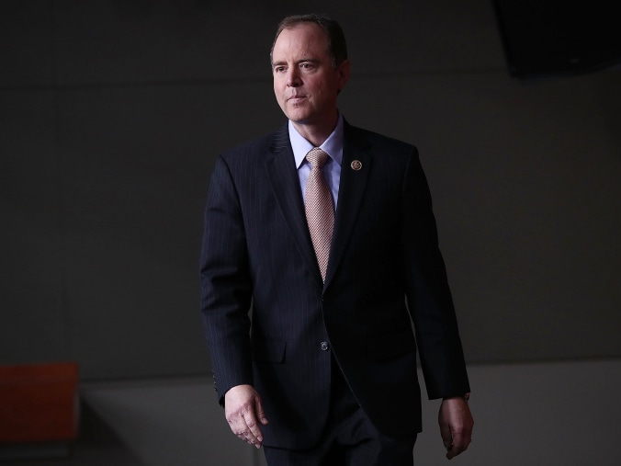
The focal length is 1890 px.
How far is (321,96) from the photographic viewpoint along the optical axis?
4.10 meters

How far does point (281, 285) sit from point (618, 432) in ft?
17.5

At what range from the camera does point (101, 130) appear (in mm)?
8935

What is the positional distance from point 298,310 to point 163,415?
498 centimetres

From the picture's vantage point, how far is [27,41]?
888cm

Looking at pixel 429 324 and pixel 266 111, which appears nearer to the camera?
pixel 429 324

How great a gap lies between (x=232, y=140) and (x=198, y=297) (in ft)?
2.52

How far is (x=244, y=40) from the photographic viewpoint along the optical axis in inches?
351

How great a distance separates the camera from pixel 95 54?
351 inches

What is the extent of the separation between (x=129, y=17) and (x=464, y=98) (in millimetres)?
1641

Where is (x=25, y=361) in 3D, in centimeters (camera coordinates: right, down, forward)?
(-135, 61, 896)

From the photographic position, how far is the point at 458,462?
29.8ft

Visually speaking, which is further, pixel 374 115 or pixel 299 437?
pixel 374 115

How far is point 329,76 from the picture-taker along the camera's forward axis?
13.5ft

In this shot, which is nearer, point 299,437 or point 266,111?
point 299,437

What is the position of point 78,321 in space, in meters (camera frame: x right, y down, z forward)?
(-1.10, 0.42, 8.97)

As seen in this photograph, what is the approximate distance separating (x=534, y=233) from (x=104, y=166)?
2.08 m

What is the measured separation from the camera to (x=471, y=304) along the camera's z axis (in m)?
9.11

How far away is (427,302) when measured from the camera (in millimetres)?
4192

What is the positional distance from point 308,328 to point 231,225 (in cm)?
30

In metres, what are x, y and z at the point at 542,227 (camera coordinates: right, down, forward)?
(1.12, -0.03, 9.10)
